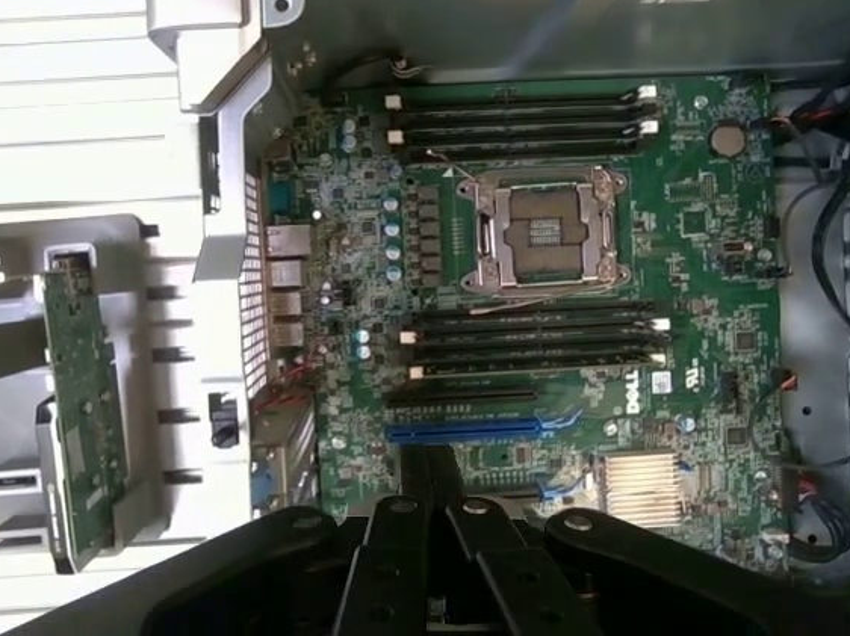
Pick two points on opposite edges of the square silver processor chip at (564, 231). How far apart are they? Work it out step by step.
Physical size ≈ 8.2 cm
Opposite edges: (477, 234), (614, 230)
Apparent size = √((614 - 477)² + (234 - 230)²) = 137 px
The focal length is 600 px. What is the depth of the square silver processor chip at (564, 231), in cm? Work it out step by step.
Distance from the camera = focal length · physical size / apparent size = 600 · 8.2 / 137 = 35.9 cm
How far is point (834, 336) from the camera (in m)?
0.36
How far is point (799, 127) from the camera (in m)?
0.35
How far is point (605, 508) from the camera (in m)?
0.36
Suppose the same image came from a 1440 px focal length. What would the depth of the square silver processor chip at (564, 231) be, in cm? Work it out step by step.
Distance from the camera = focal length · physical size / apparent size = 1440 · 8.2 / 137 = 86.2 cm
